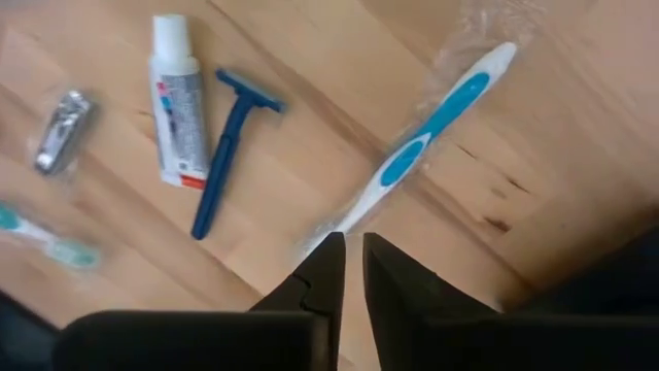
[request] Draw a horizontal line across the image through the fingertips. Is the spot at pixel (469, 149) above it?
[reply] yes
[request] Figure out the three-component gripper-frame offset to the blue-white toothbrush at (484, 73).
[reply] 0.062 metres right, 0.051 metres up, 0.067 metres forward
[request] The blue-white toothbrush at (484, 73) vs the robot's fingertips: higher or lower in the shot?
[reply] higher
